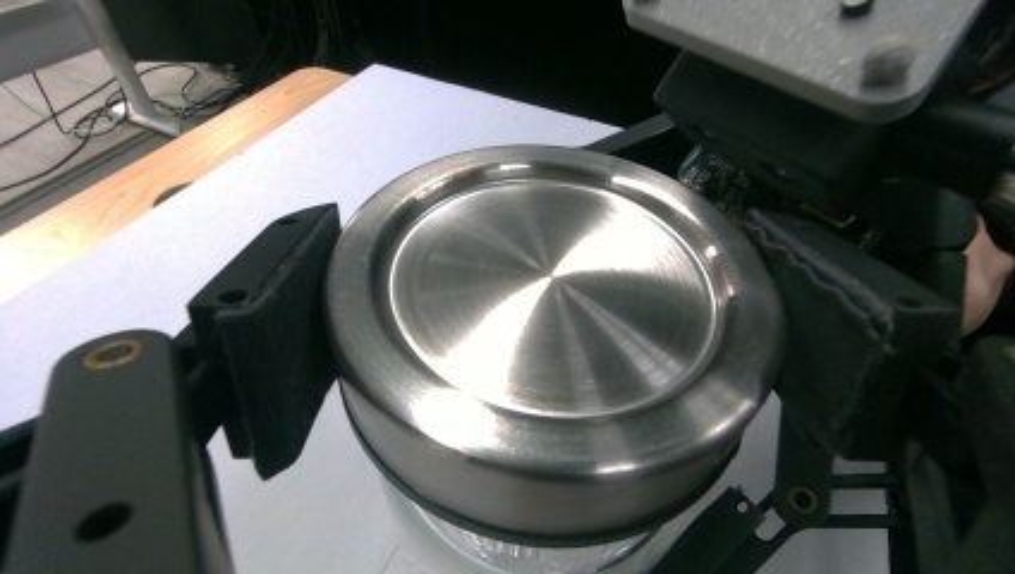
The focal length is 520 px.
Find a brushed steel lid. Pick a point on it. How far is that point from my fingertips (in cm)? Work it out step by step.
Where the fingertips would meet: pixel (530, 264), depth ≈ 10.8 cm
Brushed steel lid: pixel (554, 316), depth ≈ 8.3 cm
Forward = object depth − fingertip depth = 8.3 − 10.8 = -2.5 cm
Right of the fingertips ≈ 0.3 cm
Down from the fingertips ≈ 0.9 cm
Straight-line distance = √(forward² + right² + down²) = √((-2.5)² + 0.3² + 0.9²) = 2.7 cm
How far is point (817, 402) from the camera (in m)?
0.082
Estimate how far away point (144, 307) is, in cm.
32.3
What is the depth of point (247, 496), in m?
0.247
